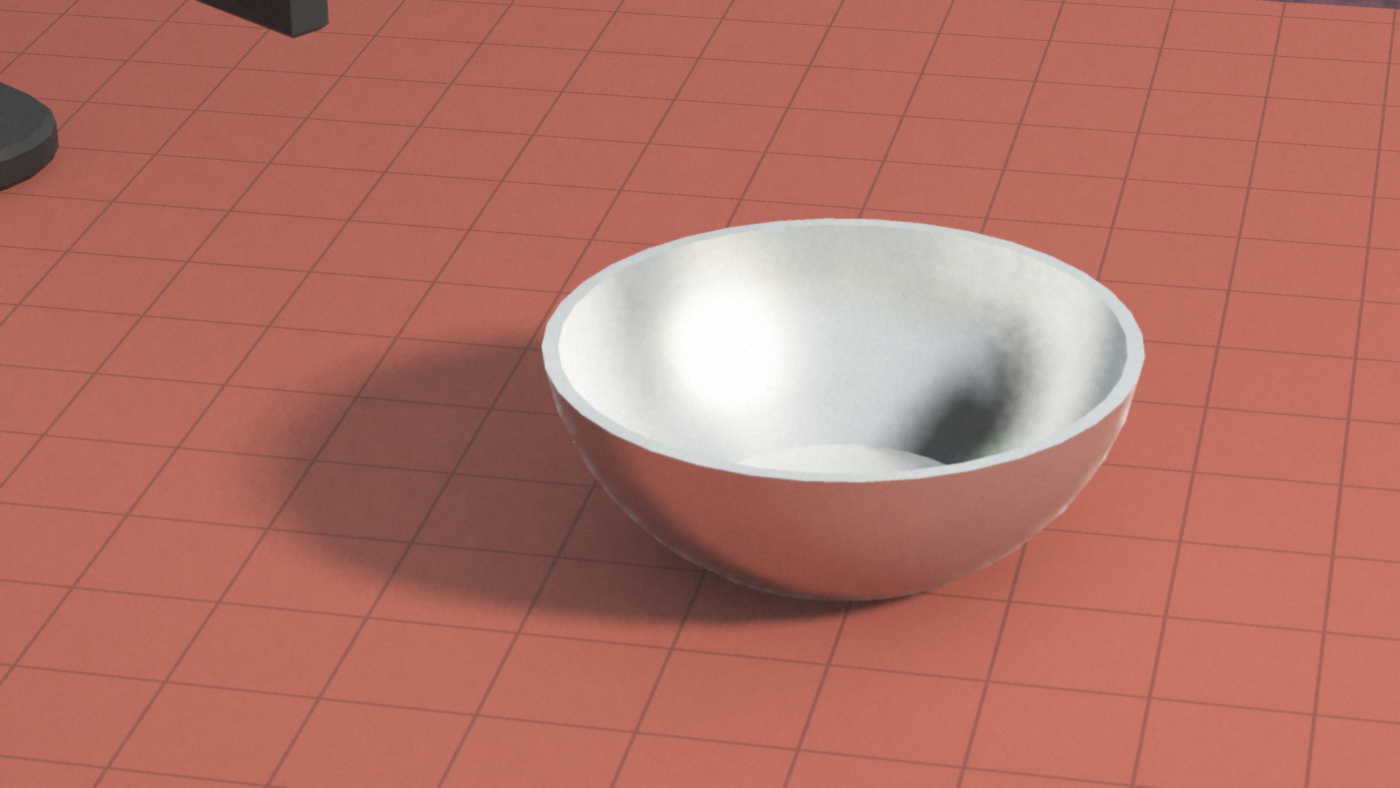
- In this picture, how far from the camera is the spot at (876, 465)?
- 66.7 cm from the camera.
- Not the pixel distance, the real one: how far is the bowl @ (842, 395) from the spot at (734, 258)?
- Straight line: 3.4 cm.
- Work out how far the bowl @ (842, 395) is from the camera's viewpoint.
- I'd estimate 67.8 cm.
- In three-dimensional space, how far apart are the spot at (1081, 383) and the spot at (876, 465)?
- 4.4 cm or so.
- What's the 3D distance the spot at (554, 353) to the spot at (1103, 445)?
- Looks like 9.9 cm.
